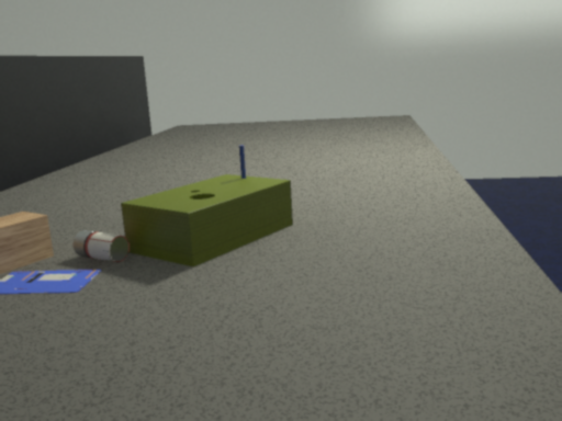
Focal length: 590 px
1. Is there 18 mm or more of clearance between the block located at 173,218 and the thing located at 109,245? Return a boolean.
false
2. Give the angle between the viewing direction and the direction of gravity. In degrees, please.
76 deg
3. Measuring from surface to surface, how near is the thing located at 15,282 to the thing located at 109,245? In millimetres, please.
16 mm
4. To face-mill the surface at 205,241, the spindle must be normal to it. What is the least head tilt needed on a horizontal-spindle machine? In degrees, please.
0 deg
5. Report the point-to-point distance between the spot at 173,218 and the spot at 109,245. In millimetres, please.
69 mm
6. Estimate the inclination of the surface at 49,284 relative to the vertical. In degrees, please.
90 deg
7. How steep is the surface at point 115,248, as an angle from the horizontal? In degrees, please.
89 deg
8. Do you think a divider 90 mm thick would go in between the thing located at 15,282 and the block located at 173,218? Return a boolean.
false
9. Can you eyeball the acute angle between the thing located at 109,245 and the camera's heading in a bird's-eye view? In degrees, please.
58 deg
